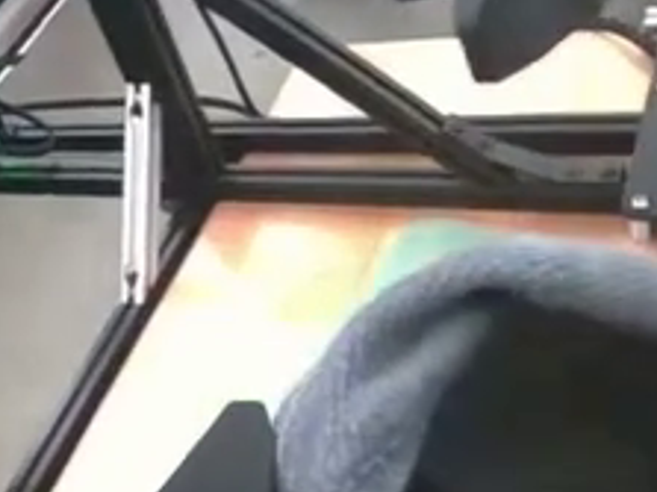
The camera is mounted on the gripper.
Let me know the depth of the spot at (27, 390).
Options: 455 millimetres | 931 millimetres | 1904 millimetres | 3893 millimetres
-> 1904 millimetres
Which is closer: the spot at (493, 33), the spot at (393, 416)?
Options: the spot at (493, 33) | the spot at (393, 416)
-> the spot at (393, 416)
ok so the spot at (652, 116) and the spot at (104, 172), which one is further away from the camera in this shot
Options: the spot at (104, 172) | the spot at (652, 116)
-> the spot at (104, 172)
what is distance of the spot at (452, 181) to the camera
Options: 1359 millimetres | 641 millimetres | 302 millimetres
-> 641 millimetres
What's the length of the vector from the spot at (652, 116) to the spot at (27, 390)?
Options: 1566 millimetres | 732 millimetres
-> 1566 millimetres
